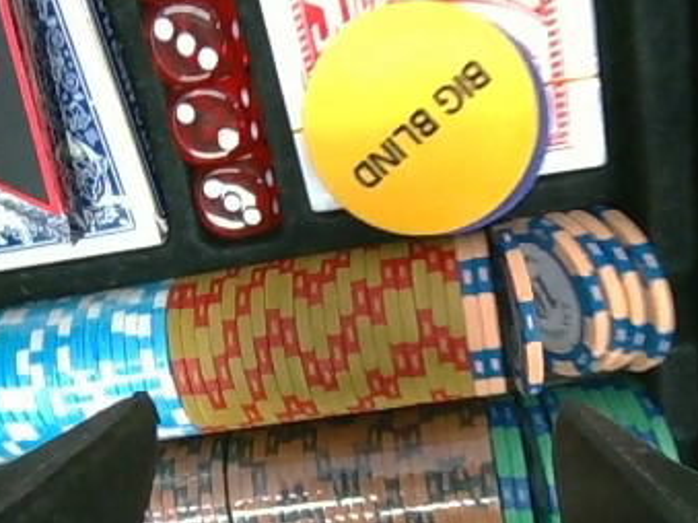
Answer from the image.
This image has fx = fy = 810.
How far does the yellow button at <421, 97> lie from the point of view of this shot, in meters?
The depth is 0.162 m.
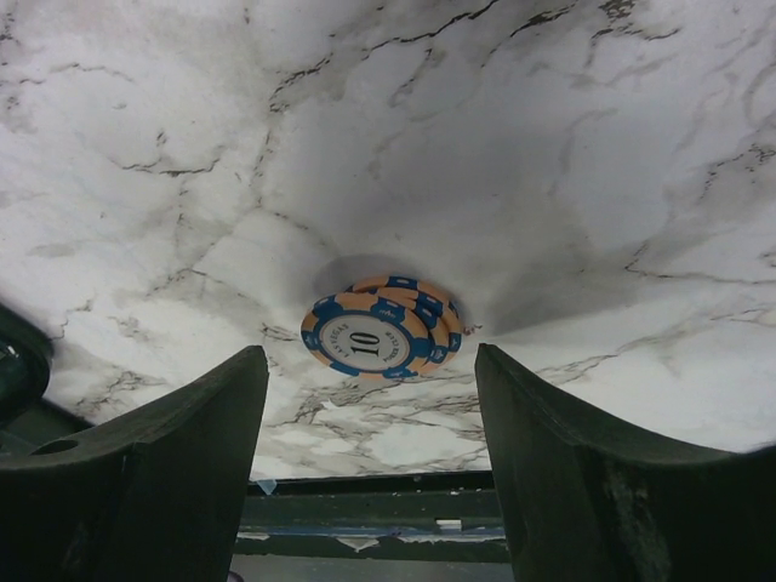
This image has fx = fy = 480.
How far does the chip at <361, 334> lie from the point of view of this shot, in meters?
The depth is 0.142 m.
